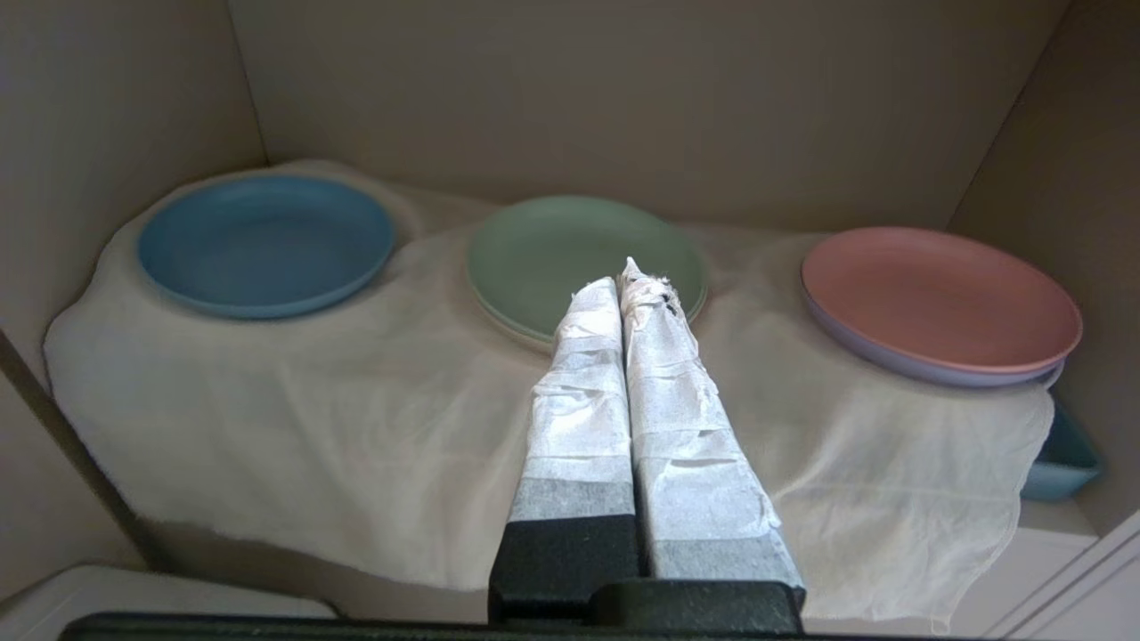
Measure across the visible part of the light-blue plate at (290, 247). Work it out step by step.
True size: about 19.3 cm
Edges: (137, 247), (395, 247)
Size in pixels = 395 - 137 = 258 px
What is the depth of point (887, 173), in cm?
59.3
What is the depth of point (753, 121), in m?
0.578
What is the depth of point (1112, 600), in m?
0.465
